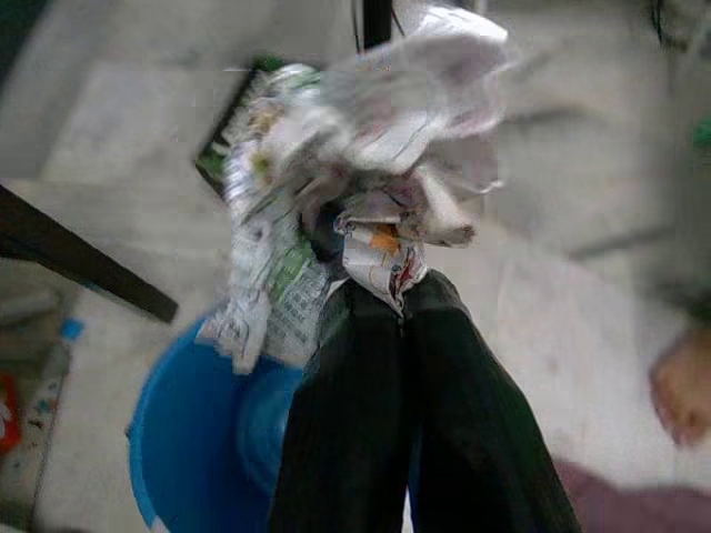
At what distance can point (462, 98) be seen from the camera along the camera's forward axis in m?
0.070

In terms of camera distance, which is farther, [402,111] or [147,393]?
[147,393]

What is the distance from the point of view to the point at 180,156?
826mm

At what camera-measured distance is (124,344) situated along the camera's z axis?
72.6cm

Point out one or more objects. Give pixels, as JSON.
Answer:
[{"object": "blue bucket", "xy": [206, 439]}]

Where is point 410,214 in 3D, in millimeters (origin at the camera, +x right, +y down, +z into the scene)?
(10, -9, 81)

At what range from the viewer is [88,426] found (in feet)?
2.242

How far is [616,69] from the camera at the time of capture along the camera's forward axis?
0.834 metres

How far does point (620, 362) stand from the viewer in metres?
0.654

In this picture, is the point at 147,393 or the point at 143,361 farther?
the point at 143,361

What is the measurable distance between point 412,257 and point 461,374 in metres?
0.027

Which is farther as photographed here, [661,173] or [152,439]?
[661,173]

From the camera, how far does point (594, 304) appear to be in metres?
0.690

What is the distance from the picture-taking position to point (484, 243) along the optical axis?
0.723 meters

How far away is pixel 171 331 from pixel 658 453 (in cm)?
72.7

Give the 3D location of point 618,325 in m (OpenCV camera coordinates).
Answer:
(0.396, 0.092, 0.676)

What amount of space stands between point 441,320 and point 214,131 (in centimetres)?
68.6

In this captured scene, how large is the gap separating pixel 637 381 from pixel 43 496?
865 mm
